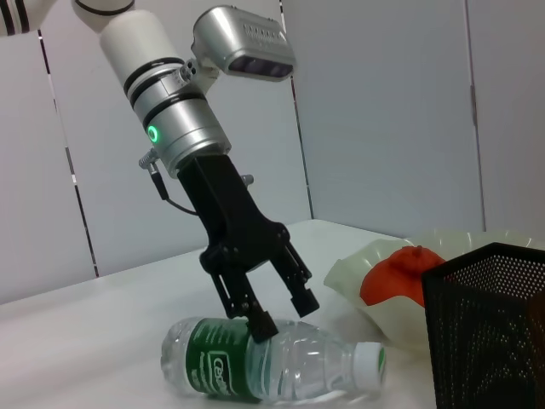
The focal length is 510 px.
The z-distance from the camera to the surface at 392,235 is 79 centimetres.
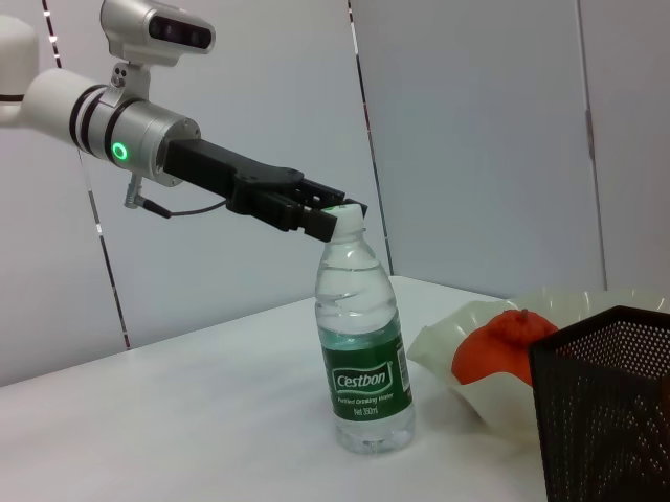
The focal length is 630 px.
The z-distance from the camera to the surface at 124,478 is 48 centimetres.
